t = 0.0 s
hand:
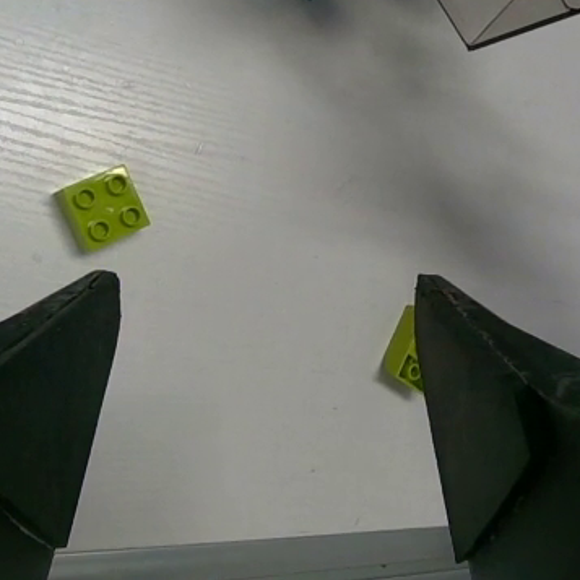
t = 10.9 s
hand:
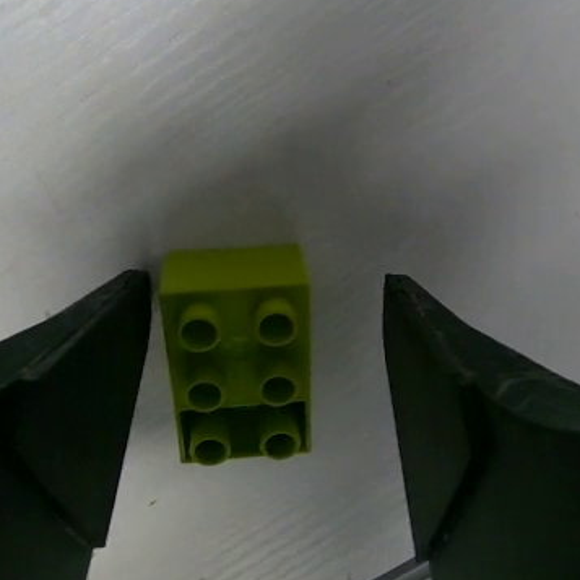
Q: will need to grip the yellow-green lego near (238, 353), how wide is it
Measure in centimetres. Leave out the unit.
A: 3.0
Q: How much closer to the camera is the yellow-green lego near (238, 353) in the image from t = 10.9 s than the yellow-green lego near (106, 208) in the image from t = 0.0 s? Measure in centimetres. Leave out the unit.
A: 15.8
